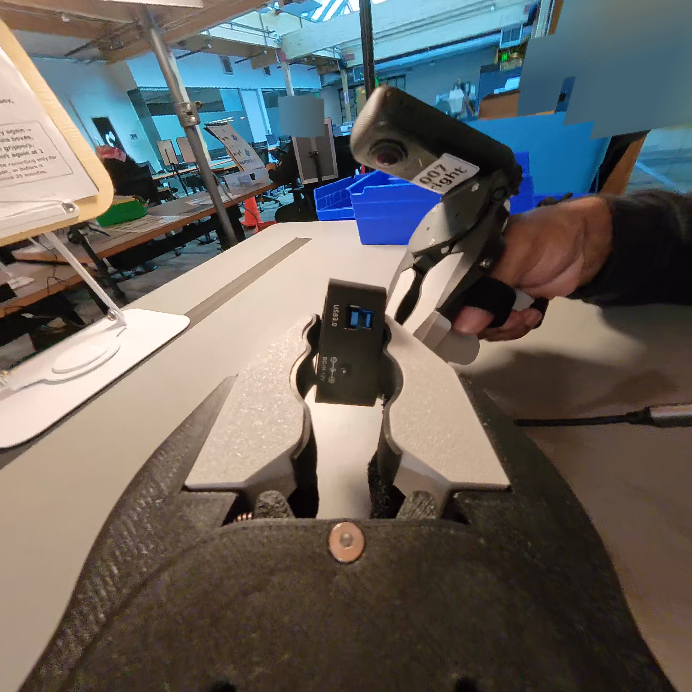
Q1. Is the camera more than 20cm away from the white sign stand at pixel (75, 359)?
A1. Yep

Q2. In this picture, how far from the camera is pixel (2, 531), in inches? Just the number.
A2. 8.2

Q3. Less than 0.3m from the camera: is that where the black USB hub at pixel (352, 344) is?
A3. Yep

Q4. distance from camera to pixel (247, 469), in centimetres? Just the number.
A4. 6.6

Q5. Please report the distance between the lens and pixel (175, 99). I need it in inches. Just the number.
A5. 22.0

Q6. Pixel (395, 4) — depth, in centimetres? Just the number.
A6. 495.9

